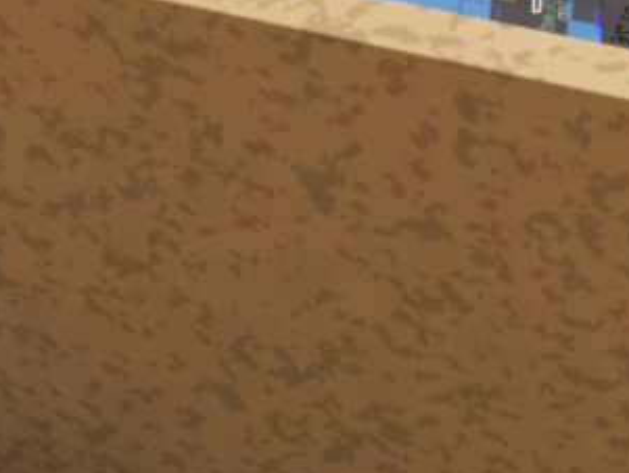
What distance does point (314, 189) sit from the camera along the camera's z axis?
31.6 centimetres

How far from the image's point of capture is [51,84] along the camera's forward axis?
0.32 metres

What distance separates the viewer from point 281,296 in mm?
338

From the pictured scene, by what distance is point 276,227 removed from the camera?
1.069ft

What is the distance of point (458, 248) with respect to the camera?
0.31 meters
